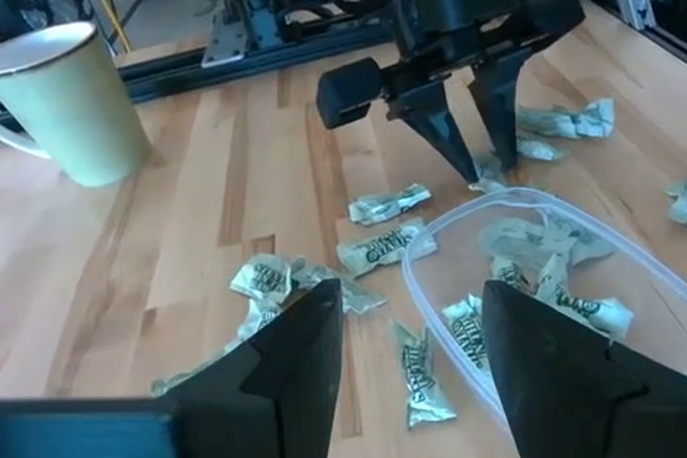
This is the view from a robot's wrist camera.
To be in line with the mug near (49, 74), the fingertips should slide 9.9 inches to the left.
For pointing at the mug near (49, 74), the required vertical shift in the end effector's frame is up.
